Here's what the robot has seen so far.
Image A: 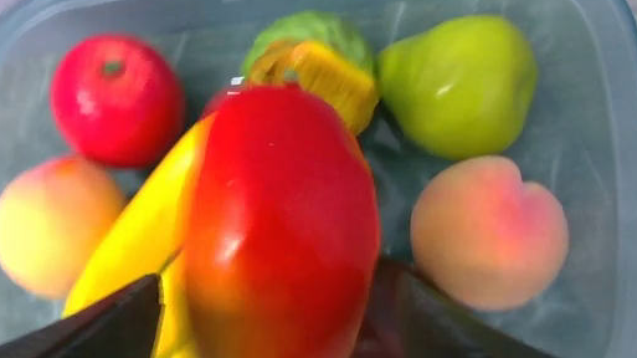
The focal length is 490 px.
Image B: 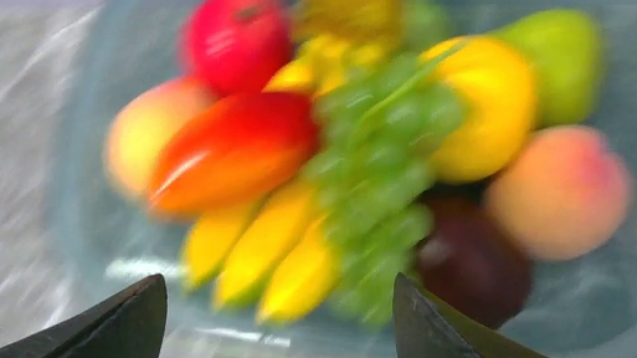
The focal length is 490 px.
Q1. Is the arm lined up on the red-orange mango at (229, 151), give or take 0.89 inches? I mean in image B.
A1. No

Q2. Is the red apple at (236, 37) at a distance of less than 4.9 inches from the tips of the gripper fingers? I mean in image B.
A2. No

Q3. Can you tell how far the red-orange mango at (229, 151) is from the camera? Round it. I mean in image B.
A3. Maybe 10 inches.

